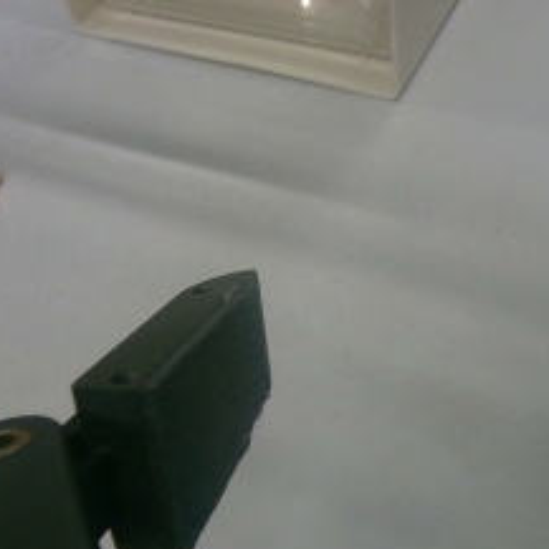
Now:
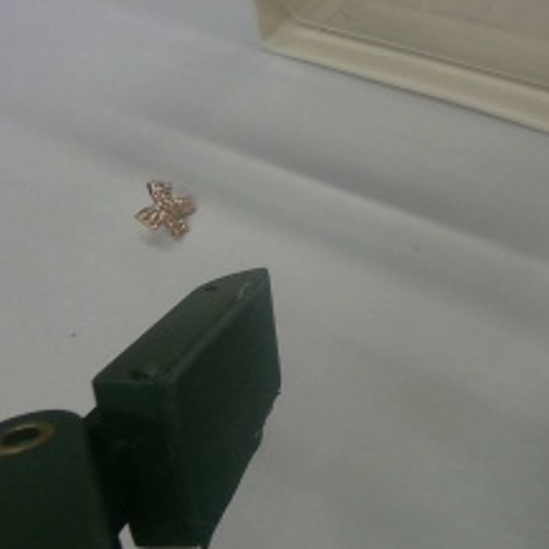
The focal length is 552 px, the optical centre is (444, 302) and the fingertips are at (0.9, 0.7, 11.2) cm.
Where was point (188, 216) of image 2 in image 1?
out of view
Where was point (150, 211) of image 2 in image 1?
out of view
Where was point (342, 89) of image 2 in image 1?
[152, 64]
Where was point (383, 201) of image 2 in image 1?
[182, 160]
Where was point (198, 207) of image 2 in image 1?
[5, 179]
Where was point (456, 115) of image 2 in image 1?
[254, 79]
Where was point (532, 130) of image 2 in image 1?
[321, 86]
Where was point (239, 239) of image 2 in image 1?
[49, 207]
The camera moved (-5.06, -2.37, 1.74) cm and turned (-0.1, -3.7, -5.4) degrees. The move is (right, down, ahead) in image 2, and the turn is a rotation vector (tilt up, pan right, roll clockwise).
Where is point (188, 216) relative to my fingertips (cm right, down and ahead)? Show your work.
Match in image 1: out of view, so can't triangulate
Depth ≈ 16.7 cm
Right of the camera = (x - centre x) * depth / focal length = (188 - 444) * 16.7 / 552 = -7.7 cm
Down from the camera = (y - centre y) * depth / focal length = (216 - 302) * 16.7 / 552 = -2.6 cm
From the fingertips = (right, down, depth) - fingertips = (-7.7, -2.6, 16.7) - (0.9, 0.7, 11.2) = (-8.6, -3.3, 5.5) cm
Between the fingers? no
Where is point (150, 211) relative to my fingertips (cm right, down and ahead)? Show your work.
Match in image 1: out of view, so can't triangulate
Depth ≈ 15.8 cm
Right of the camera = (x - centre x) * depth / focal length = (150 - 444) * 15.8 / 552 = -8.4 cm
Down from the camera = (y - centre y) * depth / focal length = (211 - 302) * 15.8 / 552 = -2.6 cm
From the fingertips = (right, down, depth) - fingertips = (-8.4, -2.6, 15.8) - (0.9, 0.7, 11.2) = (-9.3, -3.3, 4.6) cm
Between the fingers? no
